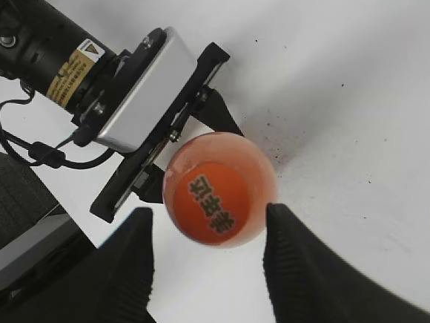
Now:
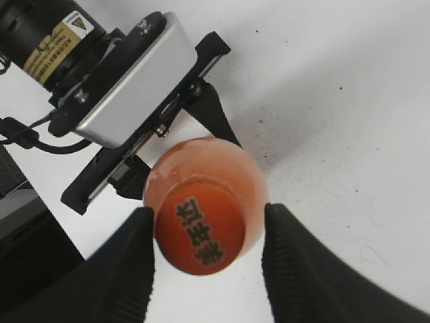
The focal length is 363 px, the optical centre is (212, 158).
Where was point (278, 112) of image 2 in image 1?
[284, 113]
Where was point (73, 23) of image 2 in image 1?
[86, 49]
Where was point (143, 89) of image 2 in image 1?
[152, 97]
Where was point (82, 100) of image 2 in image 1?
[100, 112]
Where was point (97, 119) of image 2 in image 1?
[115, 126]
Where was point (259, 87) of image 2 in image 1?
[264, 91]
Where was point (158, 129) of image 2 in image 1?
[171, 135]
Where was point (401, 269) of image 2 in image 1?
[422, 256]
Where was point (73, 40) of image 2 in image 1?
[88, 64]
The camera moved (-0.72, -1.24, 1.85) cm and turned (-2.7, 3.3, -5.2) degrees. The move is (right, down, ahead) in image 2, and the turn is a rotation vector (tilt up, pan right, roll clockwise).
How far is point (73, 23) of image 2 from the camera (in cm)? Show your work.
In image 1: (86, 49)
Lens distortion: small
Corrected for the turn = (86, 49) rotated by (2.7, -3.3, 5.2) degrees = (71, 15)
Parallax in y = 15 - 23 = -8 px, too small to triangulate
Depth ≈ 22.6 cm
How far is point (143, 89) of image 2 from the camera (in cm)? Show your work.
In image 1: (152, 97)
Lens distortion: small
Corrected for the turn = (152, 97) rotated by (2.7, -3.3, 5.2) degrees = (136, 72)
Parallax in y = 72 - 89 = -17 px
Pixels from centre = 72 - 158 = -86 px
Depth = (focal length * move down - pixels from centre * move ahead) / parallax = (363 * (-1.24) - (-86) * 1.85) / (-17) = (-450.12 - (-159.1)) / (-17) = -291.02 / (-17) = 17.1 cm
